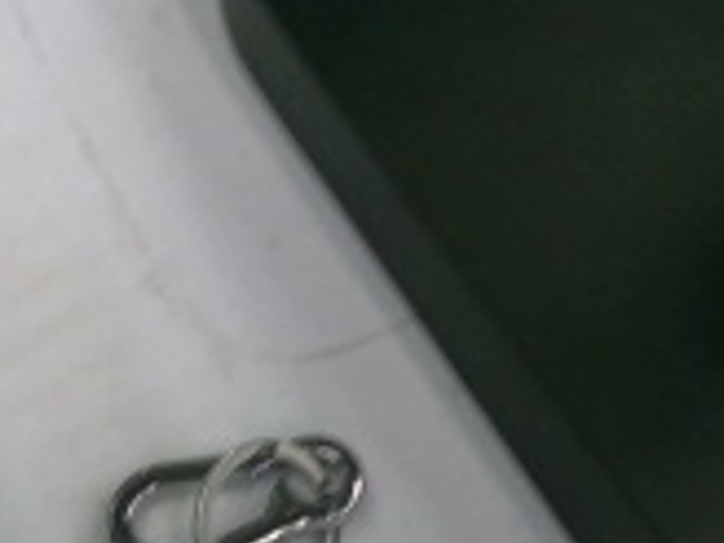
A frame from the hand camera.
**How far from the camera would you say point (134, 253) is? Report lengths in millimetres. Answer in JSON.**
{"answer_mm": 205}

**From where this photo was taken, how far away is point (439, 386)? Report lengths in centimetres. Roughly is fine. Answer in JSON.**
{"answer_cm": 20}

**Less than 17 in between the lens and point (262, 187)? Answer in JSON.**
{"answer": true}

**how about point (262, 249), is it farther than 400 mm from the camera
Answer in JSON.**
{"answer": false}

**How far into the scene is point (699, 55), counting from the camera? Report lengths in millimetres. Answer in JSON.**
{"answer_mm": 258}

